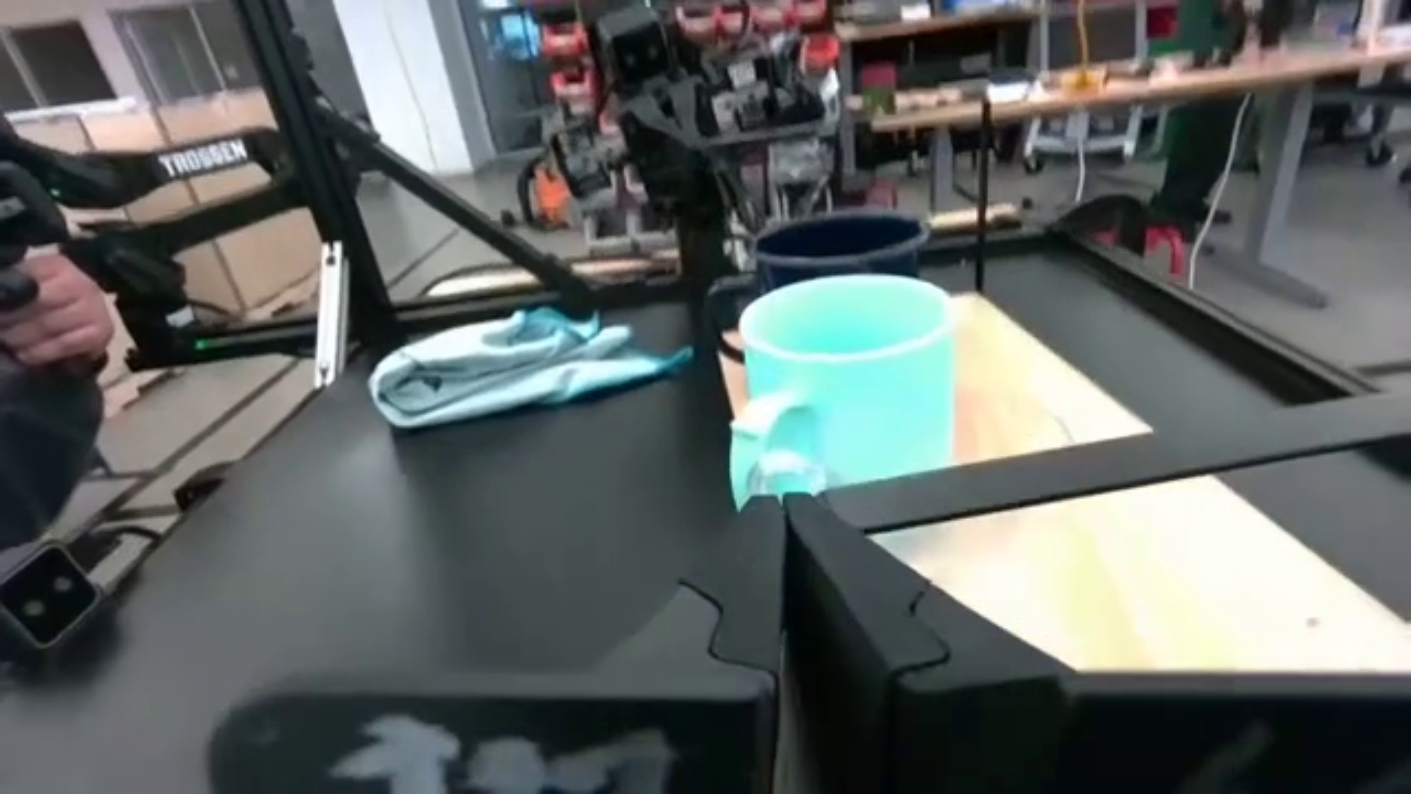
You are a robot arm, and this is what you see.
depth relative to the camera, the turquoise mug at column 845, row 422 vs the light blue cloth at column 532, row 360: farther or closer? Answer: closer
Which direction, right or left, would a robot push the light blue cloth at column 532, row 360 to get it to the turquoise mug? Answer: right
